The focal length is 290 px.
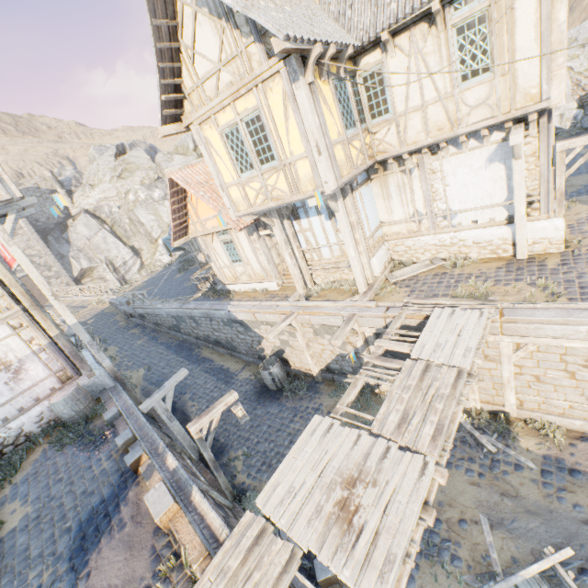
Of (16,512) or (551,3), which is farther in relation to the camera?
(16,512)

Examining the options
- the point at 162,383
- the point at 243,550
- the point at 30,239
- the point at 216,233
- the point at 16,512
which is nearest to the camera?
the point at 243,550

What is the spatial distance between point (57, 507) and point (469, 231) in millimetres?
13721

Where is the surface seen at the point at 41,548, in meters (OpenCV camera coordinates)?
(-5.29, 5.35, 6.16)

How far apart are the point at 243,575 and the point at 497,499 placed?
6096mm

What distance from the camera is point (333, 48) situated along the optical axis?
22.0ft

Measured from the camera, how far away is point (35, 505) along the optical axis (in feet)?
24.0

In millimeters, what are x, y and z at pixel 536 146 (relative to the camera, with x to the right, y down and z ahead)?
(6452, -3930, 7836)

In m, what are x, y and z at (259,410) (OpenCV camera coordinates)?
(-1.42, 4.79, 12.11)

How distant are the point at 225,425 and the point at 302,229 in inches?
335

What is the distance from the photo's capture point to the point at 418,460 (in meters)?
4.76

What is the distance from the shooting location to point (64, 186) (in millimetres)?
41625

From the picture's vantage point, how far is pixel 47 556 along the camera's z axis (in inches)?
235

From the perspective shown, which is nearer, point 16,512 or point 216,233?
point 16,512

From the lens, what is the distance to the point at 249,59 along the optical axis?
692cm

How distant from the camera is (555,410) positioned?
759 centimetres

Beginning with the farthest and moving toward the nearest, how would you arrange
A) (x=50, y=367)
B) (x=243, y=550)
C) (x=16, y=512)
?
(x=50, y=367) → (x=16, y=512) → (x=243, y=550)

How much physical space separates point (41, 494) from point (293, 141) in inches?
438

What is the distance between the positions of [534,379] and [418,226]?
5.80 meters

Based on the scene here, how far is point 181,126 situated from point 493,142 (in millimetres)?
9123

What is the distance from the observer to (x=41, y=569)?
5.77m

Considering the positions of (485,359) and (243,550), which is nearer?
(243,550)

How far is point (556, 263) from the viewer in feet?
27.0
